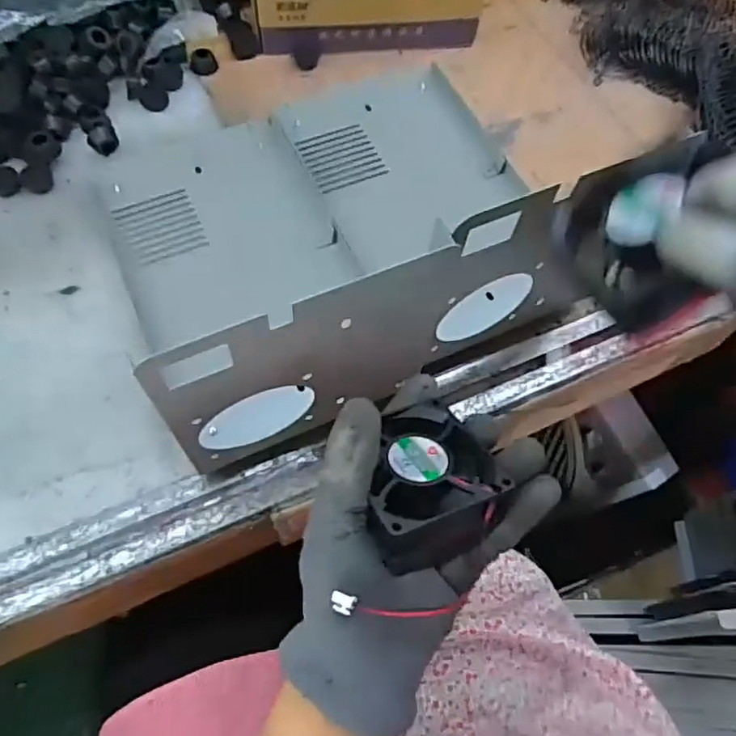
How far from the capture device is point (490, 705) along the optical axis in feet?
1.432

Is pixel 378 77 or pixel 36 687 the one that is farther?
pixel 36 687

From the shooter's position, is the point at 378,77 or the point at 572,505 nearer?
the point at 378,77

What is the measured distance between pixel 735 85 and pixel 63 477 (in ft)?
2.070

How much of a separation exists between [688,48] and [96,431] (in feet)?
1.979

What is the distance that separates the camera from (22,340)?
1.488ft

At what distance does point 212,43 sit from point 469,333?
1.244 feet

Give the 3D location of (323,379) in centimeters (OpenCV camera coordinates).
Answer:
(-2.5, 0.6, 34.9)

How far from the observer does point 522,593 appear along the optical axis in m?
0.494

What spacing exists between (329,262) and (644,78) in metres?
0.364

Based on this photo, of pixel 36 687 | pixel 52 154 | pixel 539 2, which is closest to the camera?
pixel 52 154

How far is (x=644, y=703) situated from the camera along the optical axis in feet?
1.499

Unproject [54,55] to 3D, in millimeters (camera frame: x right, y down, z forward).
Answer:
(-265, -264, 535)

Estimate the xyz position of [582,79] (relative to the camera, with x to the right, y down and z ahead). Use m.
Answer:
(0.201, -0.270, 0.593)

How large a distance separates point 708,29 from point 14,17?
0.609m

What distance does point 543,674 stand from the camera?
18.00 inches

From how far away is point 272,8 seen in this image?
546 mm

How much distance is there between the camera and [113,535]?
1.288 ft

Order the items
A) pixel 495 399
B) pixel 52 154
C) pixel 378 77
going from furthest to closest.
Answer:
pixel 378 77, pixel 52 154, pixel 495 399

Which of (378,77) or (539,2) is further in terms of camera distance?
(539,2)

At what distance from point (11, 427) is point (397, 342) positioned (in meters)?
0.270

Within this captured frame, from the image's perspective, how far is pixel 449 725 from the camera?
1.441 feet

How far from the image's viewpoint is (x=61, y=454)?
0.417 metres
